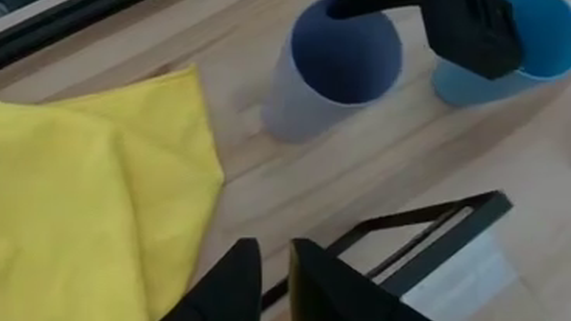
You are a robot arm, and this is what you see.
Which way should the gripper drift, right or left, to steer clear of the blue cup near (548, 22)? left
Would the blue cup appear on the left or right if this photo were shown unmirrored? right
